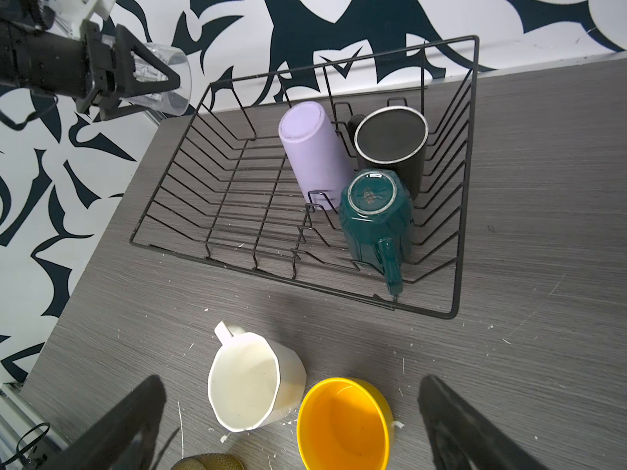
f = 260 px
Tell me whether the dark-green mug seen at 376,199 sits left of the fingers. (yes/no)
no

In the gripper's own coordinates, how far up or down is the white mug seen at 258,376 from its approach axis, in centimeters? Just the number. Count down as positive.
+22

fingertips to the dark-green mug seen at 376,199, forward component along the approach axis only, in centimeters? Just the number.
18

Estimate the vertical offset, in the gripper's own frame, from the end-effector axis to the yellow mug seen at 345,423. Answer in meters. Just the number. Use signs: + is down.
+0.23

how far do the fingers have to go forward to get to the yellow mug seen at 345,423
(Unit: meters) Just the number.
0.12

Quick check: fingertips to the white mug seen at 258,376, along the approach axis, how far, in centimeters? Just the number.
17

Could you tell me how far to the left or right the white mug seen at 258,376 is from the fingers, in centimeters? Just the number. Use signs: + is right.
-5

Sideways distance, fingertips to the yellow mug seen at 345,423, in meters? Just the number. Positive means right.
+0.06

